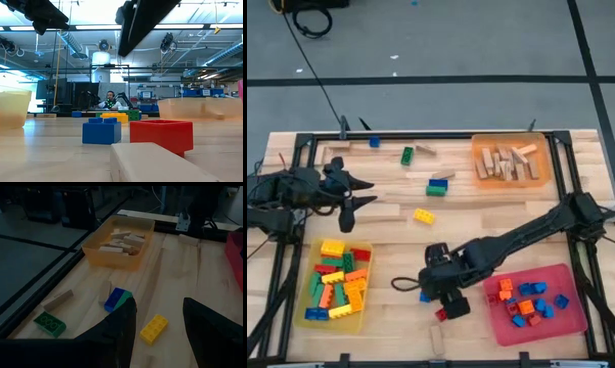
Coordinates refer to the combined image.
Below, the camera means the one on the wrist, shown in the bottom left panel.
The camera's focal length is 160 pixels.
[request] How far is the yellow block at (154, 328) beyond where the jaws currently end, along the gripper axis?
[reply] 19.9 centimetres
